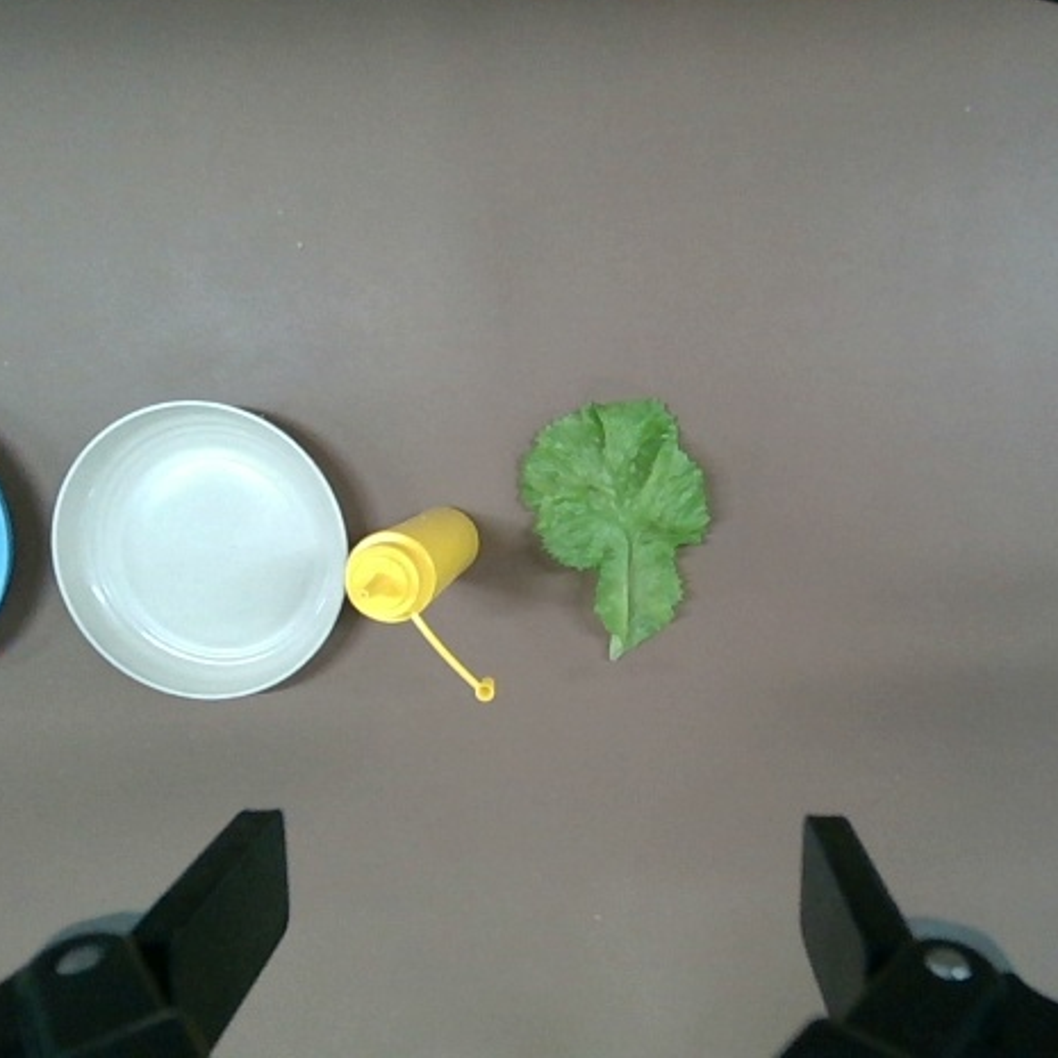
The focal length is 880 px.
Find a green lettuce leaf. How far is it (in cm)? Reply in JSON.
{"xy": [613, 490], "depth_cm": 56.9}
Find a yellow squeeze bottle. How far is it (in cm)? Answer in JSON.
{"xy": [401, 567], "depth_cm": 44.4}
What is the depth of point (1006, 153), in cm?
55.1
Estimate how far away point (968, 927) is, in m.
0.618
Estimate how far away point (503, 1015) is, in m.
0.639
